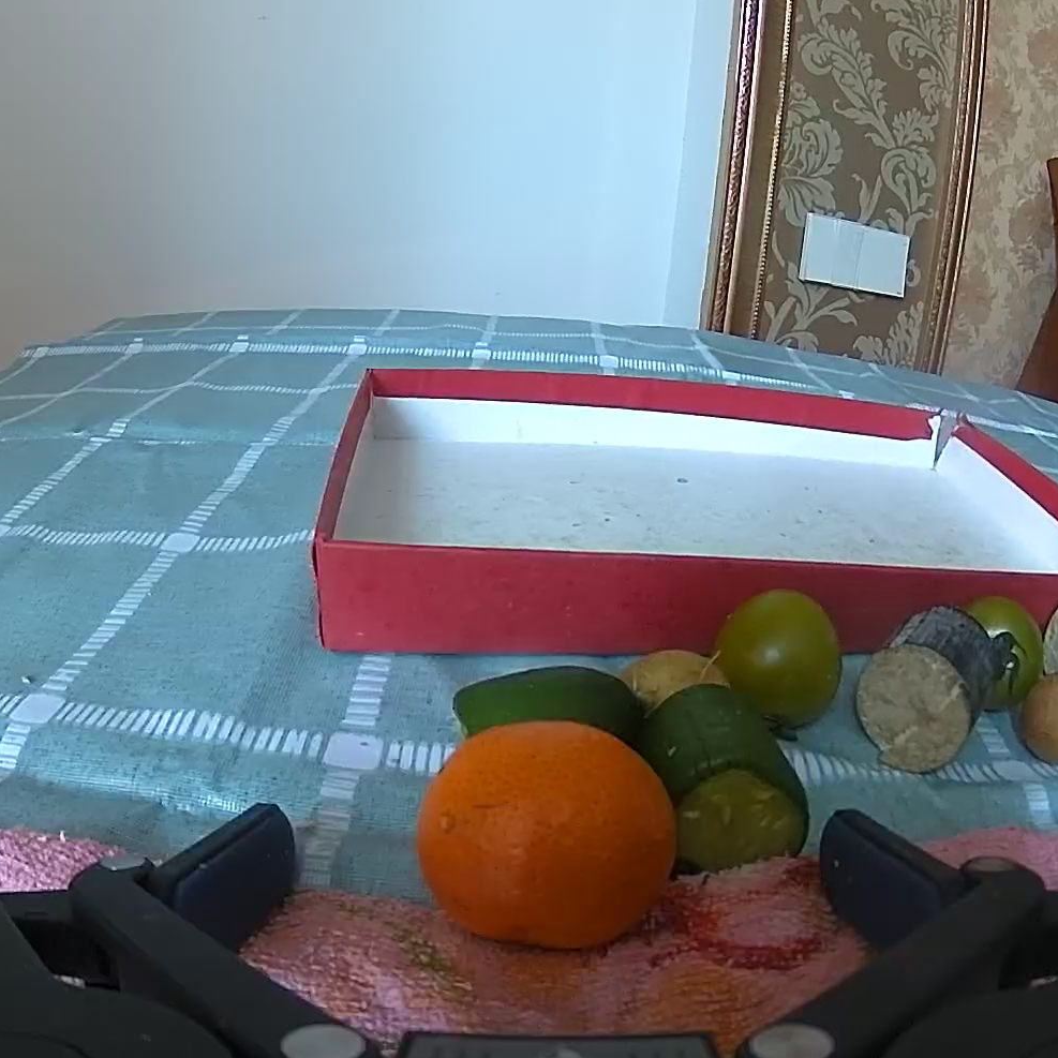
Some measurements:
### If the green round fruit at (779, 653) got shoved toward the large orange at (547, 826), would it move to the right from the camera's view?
no

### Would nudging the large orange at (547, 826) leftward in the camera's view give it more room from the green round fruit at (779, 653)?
yes

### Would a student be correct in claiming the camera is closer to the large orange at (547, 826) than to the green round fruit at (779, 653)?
yes

